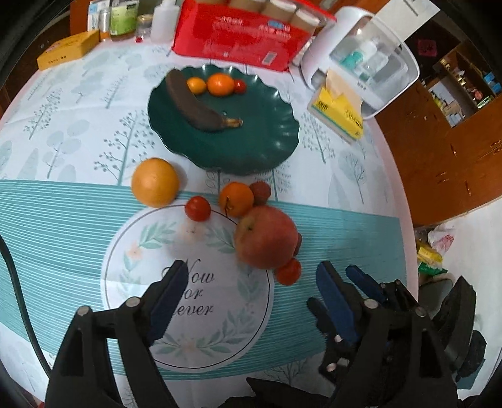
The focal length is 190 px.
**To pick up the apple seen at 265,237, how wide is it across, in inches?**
2.6 inches

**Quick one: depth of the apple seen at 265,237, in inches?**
7.1 inches

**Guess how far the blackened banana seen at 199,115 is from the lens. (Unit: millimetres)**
229 millimetres

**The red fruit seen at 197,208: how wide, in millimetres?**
29 millimetres

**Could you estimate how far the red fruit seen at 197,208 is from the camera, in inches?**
7.9 inches

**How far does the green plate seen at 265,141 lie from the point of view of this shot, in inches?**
11.3 inches

